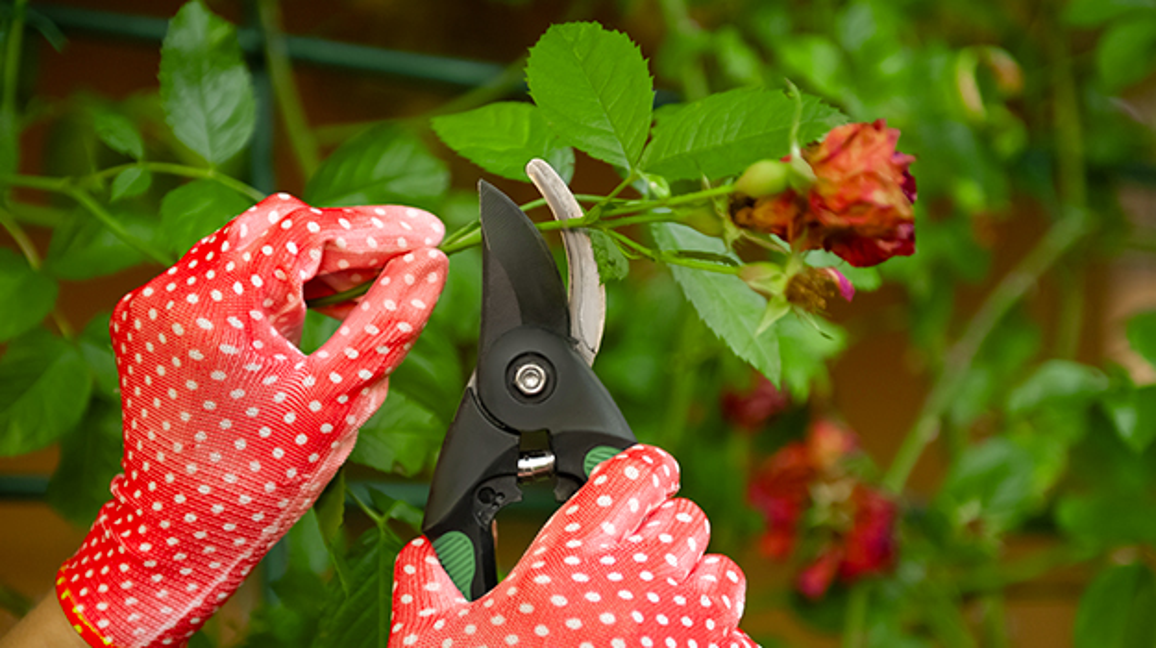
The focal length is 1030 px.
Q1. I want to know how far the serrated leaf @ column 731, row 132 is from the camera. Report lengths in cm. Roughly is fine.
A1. 29 centimeters.

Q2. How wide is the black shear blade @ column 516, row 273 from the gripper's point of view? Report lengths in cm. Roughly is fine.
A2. 2 centimeters.

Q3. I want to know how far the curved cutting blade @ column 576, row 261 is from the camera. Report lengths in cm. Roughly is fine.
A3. 30 centimeters.

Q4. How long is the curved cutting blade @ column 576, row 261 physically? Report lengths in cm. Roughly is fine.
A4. 6 centimeters.

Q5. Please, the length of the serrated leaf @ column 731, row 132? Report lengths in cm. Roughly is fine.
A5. 6 centimeters.

